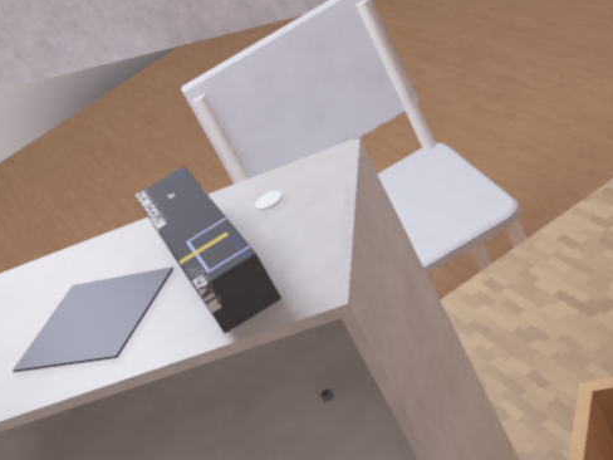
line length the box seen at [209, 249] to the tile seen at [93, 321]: 0.4 ft
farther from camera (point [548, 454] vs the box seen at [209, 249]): point [548, 454]
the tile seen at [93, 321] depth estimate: 3.4 ft
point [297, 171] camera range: 3.6 ft
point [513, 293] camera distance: 5.2 ft
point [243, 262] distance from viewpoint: 3.0 ft
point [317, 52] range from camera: 8.9 ft
